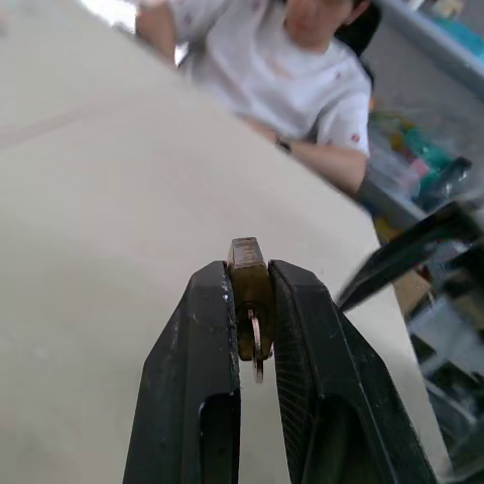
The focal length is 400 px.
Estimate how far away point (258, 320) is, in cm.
9.1
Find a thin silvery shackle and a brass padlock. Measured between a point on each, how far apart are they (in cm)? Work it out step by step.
Thin silvery shackle: pixel (256, 347), depth ≈ 9.0 cm
Brass padlock: pixel (248, 293), depth ≈ 9.1 cm
Offset across the image ≈ 1.2 cm
Depth offset = 9.1 - 9.0 = 0.1 cm
Distance = √(offset across the image² + depth offset²) = √(1.2² + 0.1²) = 1.2 cm
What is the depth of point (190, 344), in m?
0.065
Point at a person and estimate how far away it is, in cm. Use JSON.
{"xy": [282, 72], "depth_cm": 88.4}
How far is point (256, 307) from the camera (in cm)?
9.1
